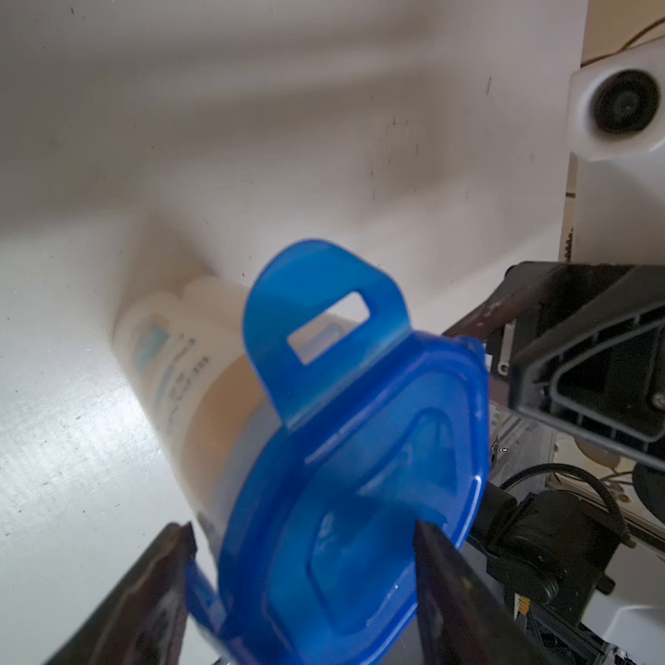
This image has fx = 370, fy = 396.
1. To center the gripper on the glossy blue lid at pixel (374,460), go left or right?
right
